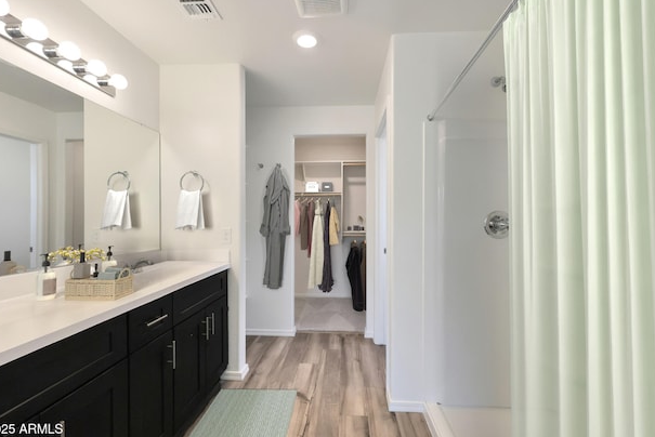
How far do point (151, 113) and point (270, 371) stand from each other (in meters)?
2.28

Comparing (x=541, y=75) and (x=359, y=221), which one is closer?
(x=541, y=75)

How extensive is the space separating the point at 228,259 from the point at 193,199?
0.54 m

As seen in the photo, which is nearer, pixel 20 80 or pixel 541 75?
pixel 541 75

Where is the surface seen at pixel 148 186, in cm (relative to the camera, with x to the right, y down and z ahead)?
(-137, -25, 222)

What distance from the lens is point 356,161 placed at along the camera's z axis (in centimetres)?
426

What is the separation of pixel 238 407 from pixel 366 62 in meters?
2.67

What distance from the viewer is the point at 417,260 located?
1.92 metres

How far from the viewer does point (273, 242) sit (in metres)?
3.11

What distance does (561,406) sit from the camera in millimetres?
669

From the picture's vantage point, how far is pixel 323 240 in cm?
404

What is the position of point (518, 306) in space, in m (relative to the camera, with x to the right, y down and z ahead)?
(0.58, 0.27, 0.86)

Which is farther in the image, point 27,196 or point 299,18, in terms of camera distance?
point 299,18

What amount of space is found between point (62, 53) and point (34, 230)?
0.94 m

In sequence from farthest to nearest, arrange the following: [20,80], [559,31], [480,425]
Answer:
[480,425], [20,80], [559,31]

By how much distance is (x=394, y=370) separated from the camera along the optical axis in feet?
6.25

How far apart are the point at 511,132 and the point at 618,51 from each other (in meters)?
0.34

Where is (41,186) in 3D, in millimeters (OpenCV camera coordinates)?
(-1482, -166, 1511)

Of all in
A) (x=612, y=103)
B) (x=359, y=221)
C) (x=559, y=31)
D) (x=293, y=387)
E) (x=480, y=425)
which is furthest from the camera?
(x=359, y=221)

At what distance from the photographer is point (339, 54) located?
214 centimetres

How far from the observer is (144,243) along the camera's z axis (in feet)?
7.14

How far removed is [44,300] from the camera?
1.31 meters

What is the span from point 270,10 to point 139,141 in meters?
1.33
